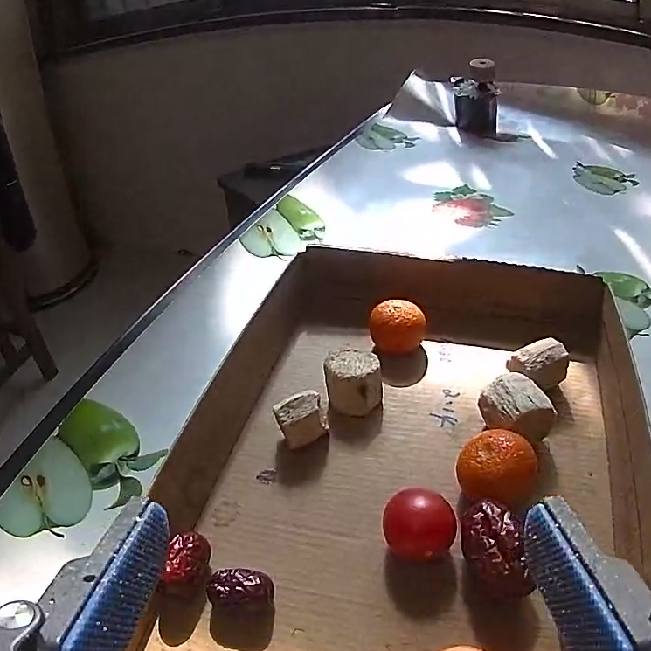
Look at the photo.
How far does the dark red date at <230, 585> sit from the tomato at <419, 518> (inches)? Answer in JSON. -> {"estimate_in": 3.2}
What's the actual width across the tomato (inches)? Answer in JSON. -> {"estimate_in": 1.2}
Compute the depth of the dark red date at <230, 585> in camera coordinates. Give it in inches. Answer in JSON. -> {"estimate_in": 7.8}
